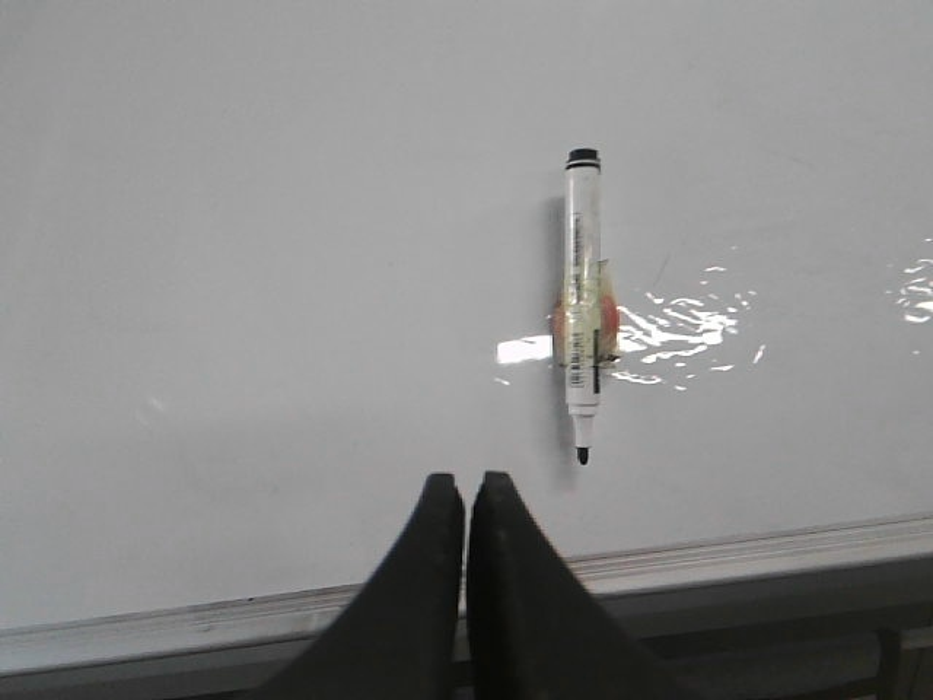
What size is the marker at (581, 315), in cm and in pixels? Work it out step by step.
Real size ≈ 13.8 cm
Edges: (580, 149), (583, 464)
Size in pixels = √((583 - 580)² + (464 - 149)²) = 315 px
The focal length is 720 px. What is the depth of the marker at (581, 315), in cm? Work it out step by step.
Depth = focal length · real size / size in pixels = 720 · 13.8 / 315 = 31.5 cm
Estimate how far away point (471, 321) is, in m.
0.335
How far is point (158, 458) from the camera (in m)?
0.328
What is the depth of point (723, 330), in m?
0.336
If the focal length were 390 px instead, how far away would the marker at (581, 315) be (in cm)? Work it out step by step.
Depth = focal length · real size / size in pixels = 390 · 13.8 / 315 = 17.1 cm
